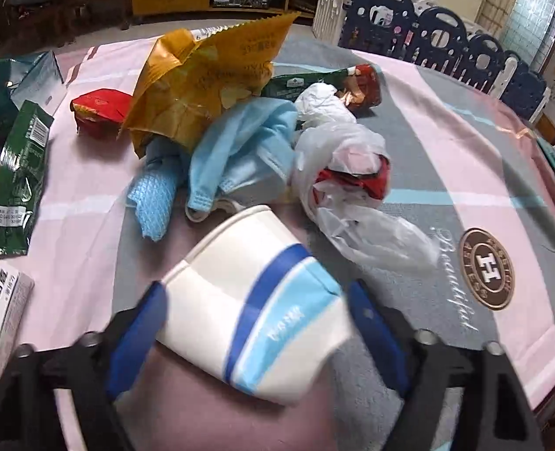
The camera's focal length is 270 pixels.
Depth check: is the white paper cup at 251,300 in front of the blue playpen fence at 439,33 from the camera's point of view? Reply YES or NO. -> YES
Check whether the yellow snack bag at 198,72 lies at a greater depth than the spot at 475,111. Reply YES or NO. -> NO
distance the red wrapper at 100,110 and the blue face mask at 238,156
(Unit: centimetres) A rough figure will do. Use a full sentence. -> The straight-line distance between the red wrapper at 100,110 and the blue face mask at 238,156 is 12 centimetres.
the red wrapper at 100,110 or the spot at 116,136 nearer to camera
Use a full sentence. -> From the camera's viewpoint, the closer of the red wrapper at 100,110 and the spot at 116,136 is the red wrapper at 100,110.
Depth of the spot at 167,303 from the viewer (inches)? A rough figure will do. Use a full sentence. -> From the lens, the spot at 167,303 is about 4 inches away.
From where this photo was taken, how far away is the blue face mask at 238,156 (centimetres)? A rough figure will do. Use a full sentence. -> The distance from the camera to the blue face mask at 238,156 is 15 centimetres.
